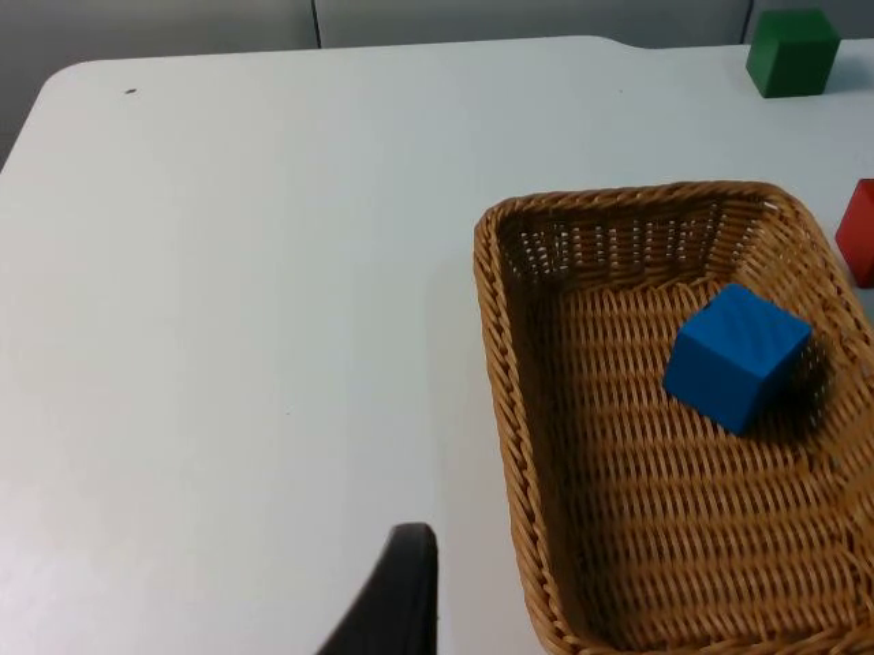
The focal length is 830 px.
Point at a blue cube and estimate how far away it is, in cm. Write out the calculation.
Pixel: (739, 358)
Opposite edges: (700, 413), (766, 300)
Size in the image = sqrt((766 - 700)**2 + (413 - 300)**2) = 131 px
Actual size ~ 7.1 cm
Depth = focal length * actual size / size in the image = 830 * 7.1 / 131 = 45.0 cm
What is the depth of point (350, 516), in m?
0.450
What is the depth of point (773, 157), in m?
0.635
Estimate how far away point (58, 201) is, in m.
0.641
